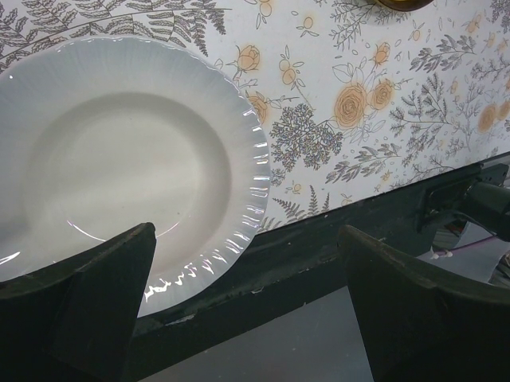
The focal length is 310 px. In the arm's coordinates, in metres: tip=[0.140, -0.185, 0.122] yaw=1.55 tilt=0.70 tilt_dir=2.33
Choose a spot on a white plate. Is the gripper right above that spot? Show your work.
White plate: pixel (124, 133)
Going straight down, the gripper lands at: (174, 169)
Error right in the picture ≈ -0.032 m
Error up in the picture ≈ 0.031 m
Picture right, in the arm's axes = (cos(yaw), sin(yaw)) = (cos(1.55), sin(1.55)) = (0.021, 1.000)
Picture up, in the arm's axes = (-sin(yaw), cos(yaw)) = (-1.000, 0.021)
Move = error right · picture right + error up · picture up = -0.032 · (0.021, 1.000) + 0.031 · (-1.000, 0.021) = (-0.032, -0.031) m
Goal = tip + move = (0.140, -0.185) + (-0.032, -0.031) = (0.108, -0.216) m
Distance to move = √((-0.032)² + (-0.031)²) = 0.045 m
Lined up (within 0.02 m)? 0.045 ≥ 0.02, so no
